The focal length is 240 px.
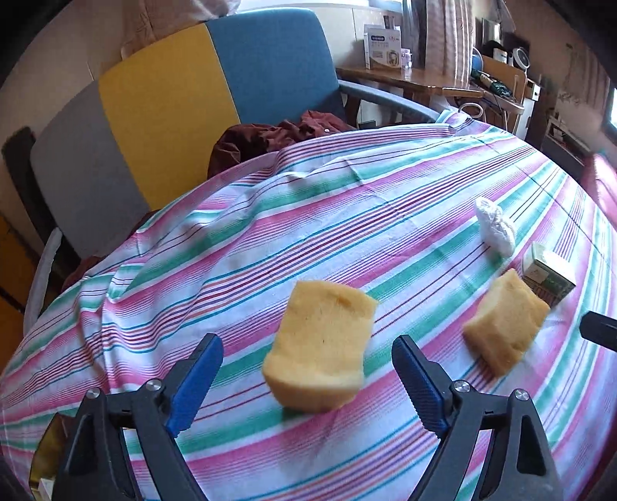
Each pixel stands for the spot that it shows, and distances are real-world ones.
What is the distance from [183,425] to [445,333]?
0.18 metres

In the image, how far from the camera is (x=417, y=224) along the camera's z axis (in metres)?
0.22

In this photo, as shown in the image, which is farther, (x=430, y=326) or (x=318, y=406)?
(x=430, y=326)

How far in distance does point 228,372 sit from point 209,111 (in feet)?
2.29

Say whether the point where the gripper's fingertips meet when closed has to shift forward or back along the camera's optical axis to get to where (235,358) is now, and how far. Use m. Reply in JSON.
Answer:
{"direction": "forward", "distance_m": 0.036}

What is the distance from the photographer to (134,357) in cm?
16.8

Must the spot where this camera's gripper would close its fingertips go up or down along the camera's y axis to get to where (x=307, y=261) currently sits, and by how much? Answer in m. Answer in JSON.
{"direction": "up", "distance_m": 0.042}

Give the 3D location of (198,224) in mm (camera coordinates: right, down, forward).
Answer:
(-115, -47, 229)

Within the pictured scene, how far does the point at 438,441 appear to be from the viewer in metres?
0.11

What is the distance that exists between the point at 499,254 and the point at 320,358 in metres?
0.22

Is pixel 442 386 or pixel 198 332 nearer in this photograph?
pixel 442 386

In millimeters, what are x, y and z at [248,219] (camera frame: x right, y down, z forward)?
(-59, -51, 229)

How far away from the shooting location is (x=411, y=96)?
60.2 centimetres

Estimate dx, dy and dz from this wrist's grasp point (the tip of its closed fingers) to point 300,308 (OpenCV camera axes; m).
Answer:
(-0.003, -0.012, 0.009)

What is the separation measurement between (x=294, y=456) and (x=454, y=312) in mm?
165

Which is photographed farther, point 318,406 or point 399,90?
point 399,90

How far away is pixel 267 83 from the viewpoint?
55.1 cm

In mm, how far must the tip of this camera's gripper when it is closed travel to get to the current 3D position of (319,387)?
34

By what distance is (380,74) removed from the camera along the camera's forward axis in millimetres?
650

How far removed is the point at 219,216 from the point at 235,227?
0.02 metres

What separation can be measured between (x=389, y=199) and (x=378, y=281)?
4.29 inches

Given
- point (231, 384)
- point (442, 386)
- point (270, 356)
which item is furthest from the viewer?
point (231, 384)

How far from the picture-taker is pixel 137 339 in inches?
7.31

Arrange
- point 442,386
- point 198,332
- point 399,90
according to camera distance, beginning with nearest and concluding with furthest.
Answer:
1. point 442,386
2. point 198,332
3. point 399,90

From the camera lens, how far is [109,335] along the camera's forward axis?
168 millimetres

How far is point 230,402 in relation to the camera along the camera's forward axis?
14.6cm

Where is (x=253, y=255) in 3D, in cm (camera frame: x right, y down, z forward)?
(-5.0, -1.3, 21.6)
